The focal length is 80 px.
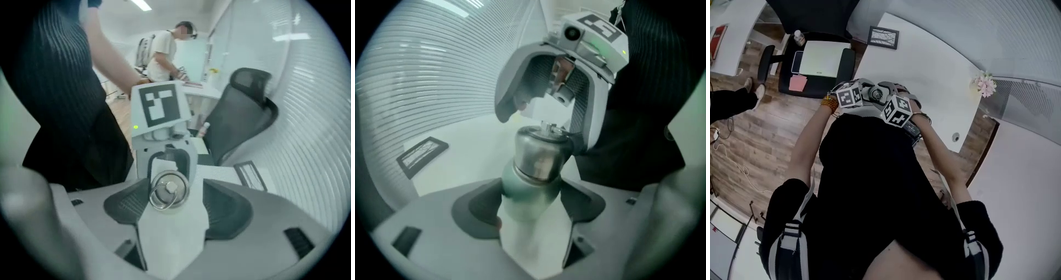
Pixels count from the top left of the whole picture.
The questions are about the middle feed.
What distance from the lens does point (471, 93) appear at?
402mm

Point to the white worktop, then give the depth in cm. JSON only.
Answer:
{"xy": [464, 158], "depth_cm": 18.5}

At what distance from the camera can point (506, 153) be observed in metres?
0.252

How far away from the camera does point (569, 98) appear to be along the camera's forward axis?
13.7 cm

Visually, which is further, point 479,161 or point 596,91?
point 479,161

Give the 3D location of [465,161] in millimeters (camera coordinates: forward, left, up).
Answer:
(177, 168, -59)

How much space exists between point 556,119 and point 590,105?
1366mm

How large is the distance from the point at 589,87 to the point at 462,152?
0.307 metres

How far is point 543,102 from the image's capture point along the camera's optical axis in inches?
51.82

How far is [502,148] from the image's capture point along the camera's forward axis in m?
0.269

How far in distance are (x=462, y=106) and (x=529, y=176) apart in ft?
1.790

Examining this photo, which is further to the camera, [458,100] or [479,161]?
[458,100]

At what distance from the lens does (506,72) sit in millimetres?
62

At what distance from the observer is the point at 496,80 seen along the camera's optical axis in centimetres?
53.1

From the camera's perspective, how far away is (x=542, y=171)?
57mm

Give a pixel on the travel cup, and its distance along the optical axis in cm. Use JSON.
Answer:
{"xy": [529, 189], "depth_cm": 6.3}

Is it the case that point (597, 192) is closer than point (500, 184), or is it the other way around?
point (597, 192)

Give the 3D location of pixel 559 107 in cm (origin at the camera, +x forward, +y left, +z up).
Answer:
(126.5, -46.7, 52.0)

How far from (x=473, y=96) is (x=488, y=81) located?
159 mm
